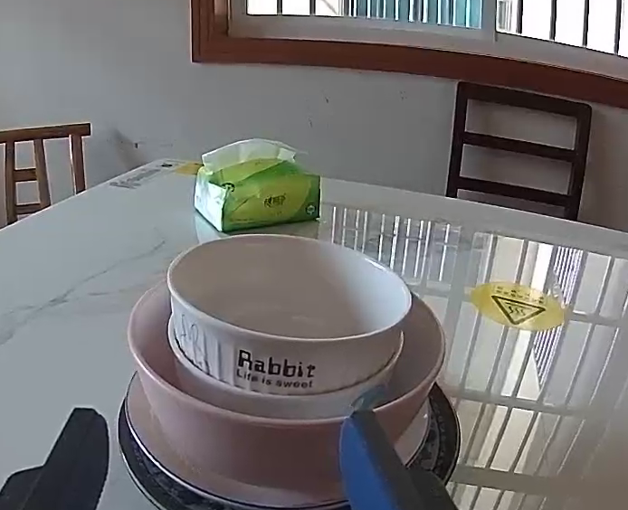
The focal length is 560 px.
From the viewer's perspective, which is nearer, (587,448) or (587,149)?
(587,448)

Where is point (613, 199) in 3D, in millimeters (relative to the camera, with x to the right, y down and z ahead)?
(755, -140, 1243)

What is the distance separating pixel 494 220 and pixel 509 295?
0.772 ft

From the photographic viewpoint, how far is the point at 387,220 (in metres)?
0.70

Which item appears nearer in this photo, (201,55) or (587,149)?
(587,149)

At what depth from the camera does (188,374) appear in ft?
0.74

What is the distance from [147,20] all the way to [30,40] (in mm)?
426

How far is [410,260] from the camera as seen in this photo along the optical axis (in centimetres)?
58.8

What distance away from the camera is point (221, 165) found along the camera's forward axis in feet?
2.11

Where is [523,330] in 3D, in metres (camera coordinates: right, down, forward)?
(0.188, 0.065, 0.467)

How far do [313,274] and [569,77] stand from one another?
1.15 m

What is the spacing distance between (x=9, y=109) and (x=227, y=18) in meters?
0.79

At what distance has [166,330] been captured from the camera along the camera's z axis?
0.25 m

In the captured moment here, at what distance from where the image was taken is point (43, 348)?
388mm

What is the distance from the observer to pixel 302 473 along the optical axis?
21.4cm

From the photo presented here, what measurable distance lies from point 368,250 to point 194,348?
405 millimetres

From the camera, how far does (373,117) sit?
4.367ft

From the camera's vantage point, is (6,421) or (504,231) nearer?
(6,421)

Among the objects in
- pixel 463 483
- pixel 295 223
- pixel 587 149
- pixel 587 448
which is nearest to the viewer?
pixel 463 483

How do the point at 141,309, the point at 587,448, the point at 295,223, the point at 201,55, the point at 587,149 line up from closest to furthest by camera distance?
the point at 141,309, the point at 587,448, the point at 295,223, the point at 587,149, the point at 201,55

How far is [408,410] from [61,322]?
1.053 feet

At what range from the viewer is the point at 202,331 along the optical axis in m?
0.21

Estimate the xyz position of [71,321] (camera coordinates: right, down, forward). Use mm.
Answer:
(-201, 55, 428)
